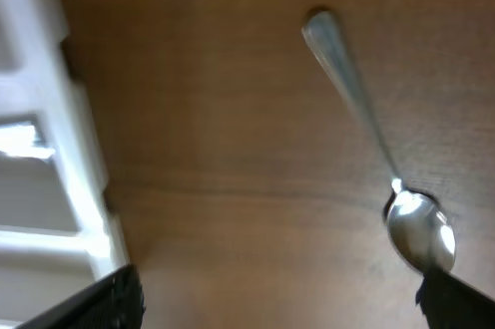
Poking the slim metal handle at (x=321, y=35) so it drifts toward the plain steel spoon at (x=421, y=233): right or left side, as the camera sees it?
A: left
B: right
A
In an image editor, if I drag the plain steel spoon at (x=421, y=233) horizontally until it overlaps the gripper, which direction, left or right, do I drag?
A: left
B: right
A
